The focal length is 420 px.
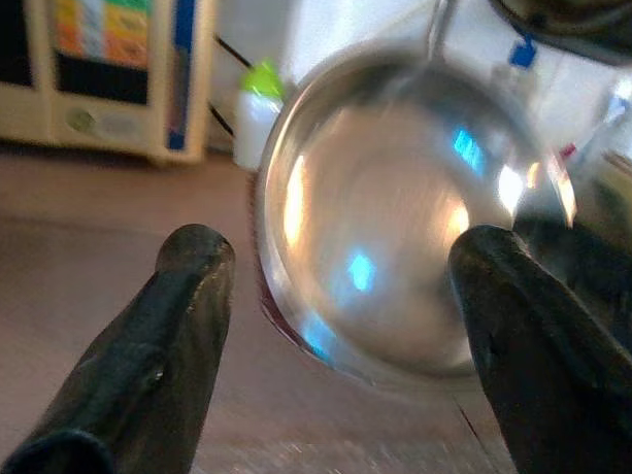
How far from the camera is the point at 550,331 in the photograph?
6.5 centimetres

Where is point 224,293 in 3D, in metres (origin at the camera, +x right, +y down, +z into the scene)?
(-0.020, 0.012, 0.090)

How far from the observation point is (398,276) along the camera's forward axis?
17.5cm

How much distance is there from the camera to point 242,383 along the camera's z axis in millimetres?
203

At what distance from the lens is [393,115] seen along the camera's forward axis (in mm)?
197

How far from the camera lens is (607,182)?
0.540 meters

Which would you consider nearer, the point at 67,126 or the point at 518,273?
the point at 518,273

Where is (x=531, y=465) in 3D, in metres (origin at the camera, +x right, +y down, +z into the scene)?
(0.035, 0.037, 0.067)

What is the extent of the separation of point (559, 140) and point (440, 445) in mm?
615

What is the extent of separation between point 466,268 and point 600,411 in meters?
0.043

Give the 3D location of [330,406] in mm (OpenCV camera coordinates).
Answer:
(7, 84, 203)

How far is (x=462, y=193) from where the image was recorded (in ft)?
0.660

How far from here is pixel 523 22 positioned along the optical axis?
0.533 m

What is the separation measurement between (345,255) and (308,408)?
0.082m

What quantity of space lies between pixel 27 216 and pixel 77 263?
6.8 centimetres

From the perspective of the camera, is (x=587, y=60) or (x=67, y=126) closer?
(x=67, y=126)

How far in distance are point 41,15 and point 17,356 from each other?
0.257 meters

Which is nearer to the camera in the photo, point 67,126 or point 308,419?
point 308,419

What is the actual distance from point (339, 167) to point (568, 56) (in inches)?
23.26

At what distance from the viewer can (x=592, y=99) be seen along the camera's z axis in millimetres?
635

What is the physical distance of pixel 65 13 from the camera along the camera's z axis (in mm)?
307

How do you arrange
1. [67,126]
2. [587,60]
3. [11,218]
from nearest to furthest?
[11,218], [67,126], [587,60]

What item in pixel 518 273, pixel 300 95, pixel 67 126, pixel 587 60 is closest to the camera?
pixel 518 273
